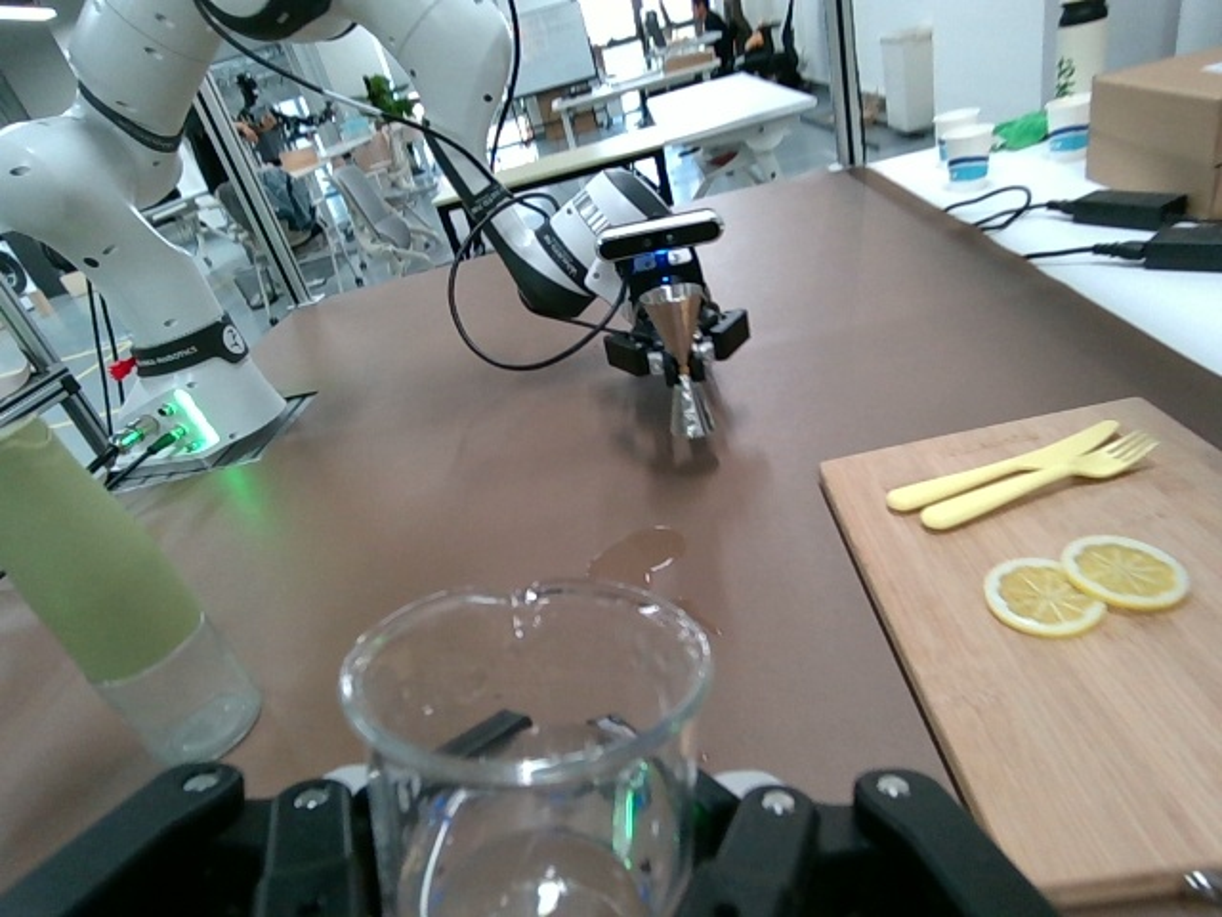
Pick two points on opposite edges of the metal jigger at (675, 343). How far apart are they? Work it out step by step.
True span ≈ 11.8 cm
Opposite edges: (671, 286), (682, 436)
Span in pixels = √((682 − 671)² + (436 − 286)²) = 150 px
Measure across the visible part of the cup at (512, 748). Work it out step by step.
True span ≈ 4.8 cm
Opposite edges: (369, 748), (694, 748)
Span in pixels = 694 − 369 = 325 px
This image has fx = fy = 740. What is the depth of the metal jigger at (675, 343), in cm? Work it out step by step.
Distance = focal length × true span ÷ span in pixels = 740 × 11.8 ÷ 150 = 58.2 cm
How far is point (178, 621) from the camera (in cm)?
45.0
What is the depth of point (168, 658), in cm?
44.3
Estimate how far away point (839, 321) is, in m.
0.818
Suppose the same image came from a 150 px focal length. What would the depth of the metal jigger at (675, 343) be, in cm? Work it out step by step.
Distance = focal length × true span ÷ span in pixels = 150 × 11.8 ÷ 150 = 11.8 cm
